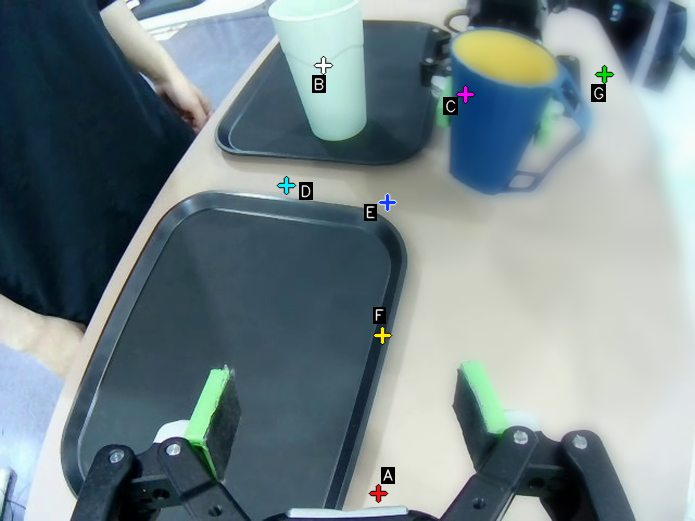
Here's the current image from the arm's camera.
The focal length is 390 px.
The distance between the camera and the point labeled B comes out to 33.8 cm.
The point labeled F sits 30.1 cm from the camera.
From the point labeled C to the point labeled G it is 43.1 cm.
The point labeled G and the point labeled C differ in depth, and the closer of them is the point labeled C.
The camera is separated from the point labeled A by 25.1 cm.
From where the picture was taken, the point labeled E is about 38.0 cm away.
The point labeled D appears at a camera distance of 41.0 cm.
